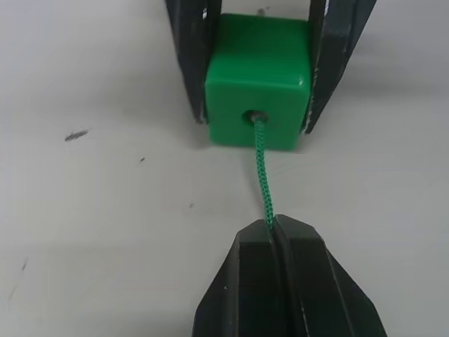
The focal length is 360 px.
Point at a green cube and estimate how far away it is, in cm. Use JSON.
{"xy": [259, 72], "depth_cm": 9.3}
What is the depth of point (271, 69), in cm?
9.3
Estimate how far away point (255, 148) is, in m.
0.12
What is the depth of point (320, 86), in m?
0.10
